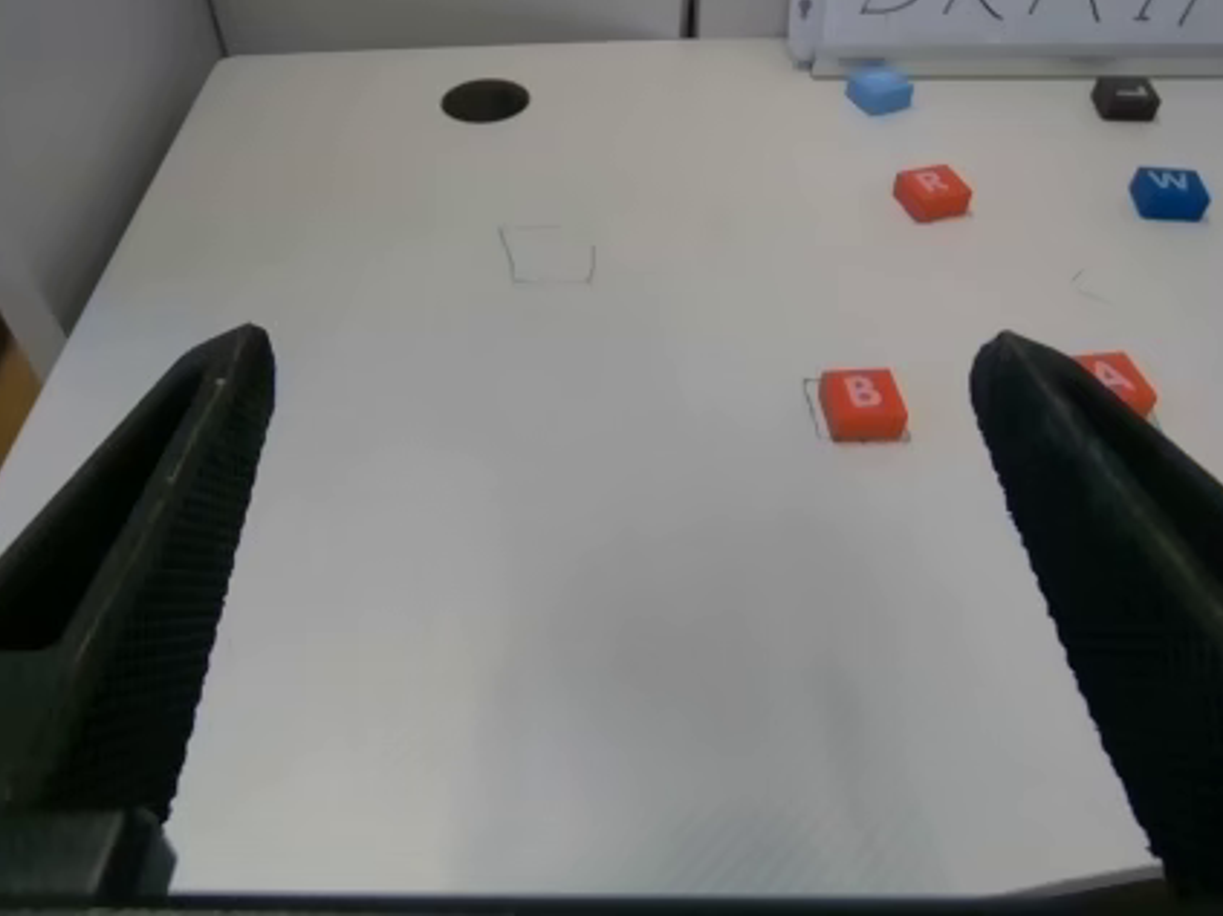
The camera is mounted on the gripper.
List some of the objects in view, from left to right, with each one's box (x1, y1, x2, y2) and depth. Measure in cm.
- red letter block: [818, 370, 908, 442], 39.4 cm
- blue letter block: [847, 66, 914, 116], 58.3 cm
- red letter block: [893, 165, 971, 222], 50.2 cm
- red letter block: [1076, 353, 1157, 416], 40.3 cm
- black letter block: [1093, 78, 1162, 121], 56.6 cm
- blue letter block: [1130, 168, 1211, 222], 49.5 cm

